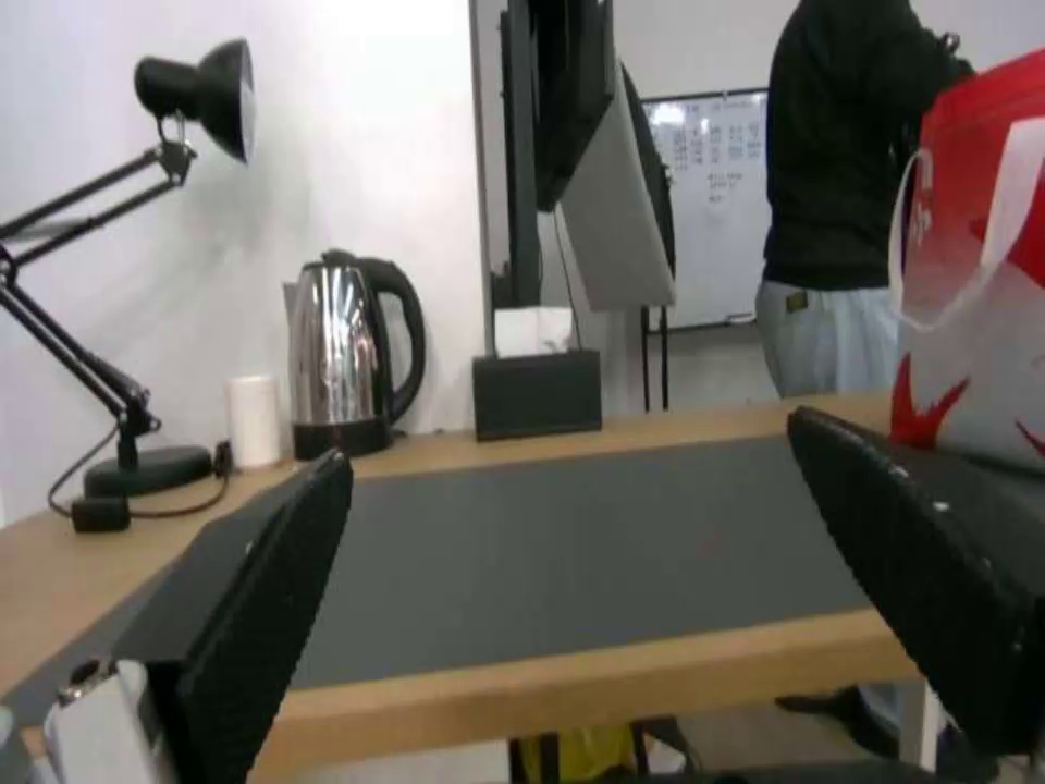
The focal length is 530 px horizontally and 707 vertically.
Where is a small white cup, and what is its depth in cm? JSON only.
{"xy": [254, 419], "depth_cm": 71.1}
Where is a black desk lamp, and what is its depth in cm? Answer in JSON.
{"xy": [75, 358], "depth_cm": 66.3}
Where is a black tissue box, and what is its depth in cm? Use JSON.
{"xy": [537, 392], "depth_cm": 80.4}
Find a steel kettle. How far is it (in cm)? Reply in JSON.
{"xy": [347, 353], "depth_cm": 75.7}
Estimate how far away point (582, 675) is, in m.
0.262
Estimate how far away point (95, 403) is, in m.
0.883
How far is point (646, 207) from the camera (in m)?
1.760
